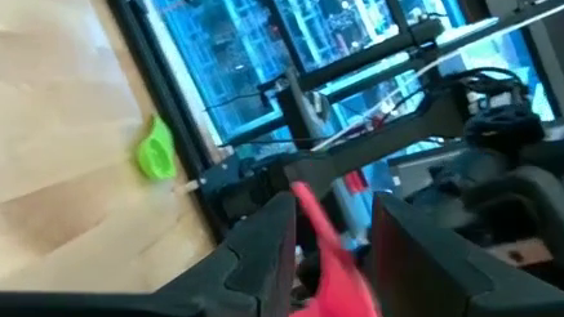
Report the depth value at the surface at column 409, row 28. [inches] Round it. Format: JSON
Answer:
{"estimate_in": 42}
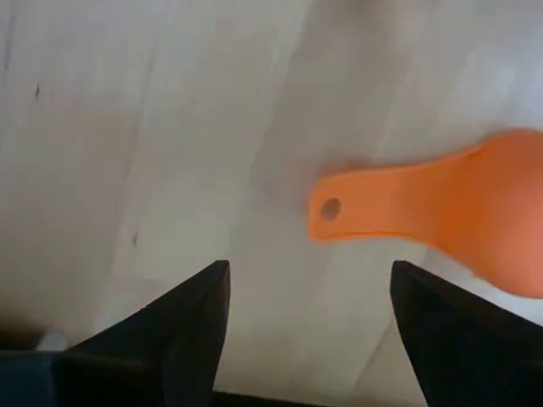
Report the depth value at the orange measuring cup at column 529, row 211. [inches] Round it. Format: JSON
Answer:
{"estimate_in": 6}
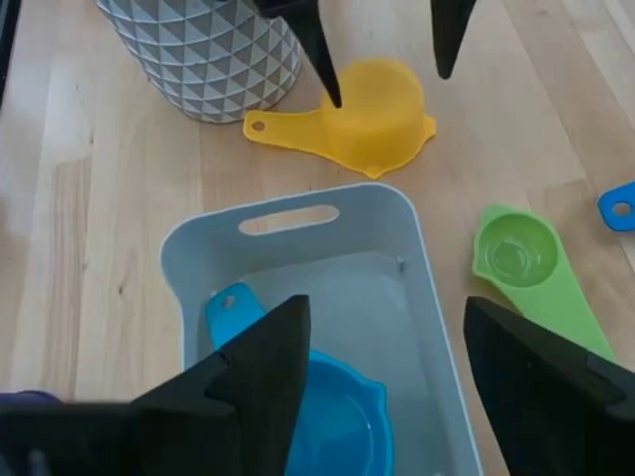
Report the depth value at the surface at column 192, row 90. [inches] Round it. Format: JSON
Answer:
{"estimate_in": 13}
